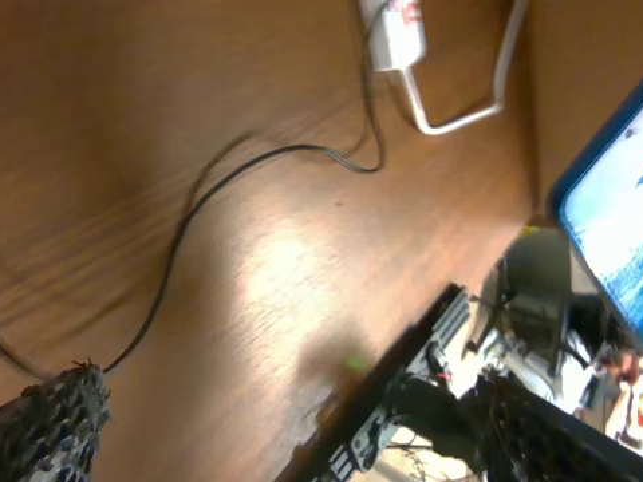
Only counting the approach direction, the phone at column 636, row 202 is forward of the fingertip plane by 9.0 cm.
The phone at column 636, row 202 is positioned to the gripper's right.
